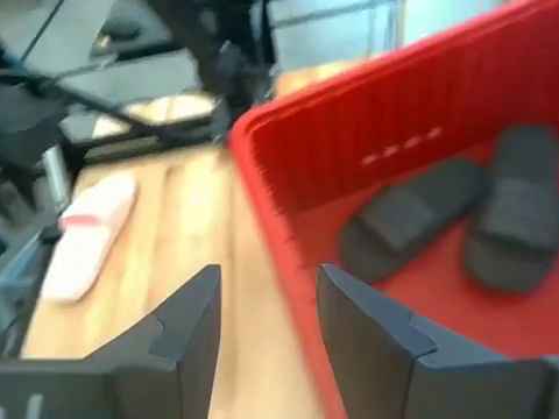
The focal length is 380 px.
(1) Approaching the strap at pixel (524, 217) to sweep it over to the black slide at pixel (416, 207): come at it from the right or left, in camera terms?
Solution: right
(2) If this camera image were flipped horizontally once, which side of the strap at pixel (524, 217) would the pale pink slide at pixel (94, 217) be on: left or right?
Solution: right
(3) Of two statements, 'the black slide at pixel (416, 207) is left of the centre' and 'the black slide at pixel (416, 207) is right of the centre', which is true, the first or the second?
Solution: the second
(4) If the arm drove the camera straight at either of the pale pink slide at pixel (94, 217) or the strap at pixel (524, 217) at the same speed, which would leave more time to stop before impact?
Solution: the pale pink slide
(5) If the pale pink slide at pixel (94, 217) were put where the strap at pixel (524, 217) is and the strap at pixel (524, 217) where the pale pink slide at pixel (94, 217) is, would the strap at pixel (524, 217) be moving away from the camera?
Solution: yes
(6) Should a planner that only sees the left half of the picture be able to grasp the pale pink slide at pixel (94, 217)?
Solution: yes
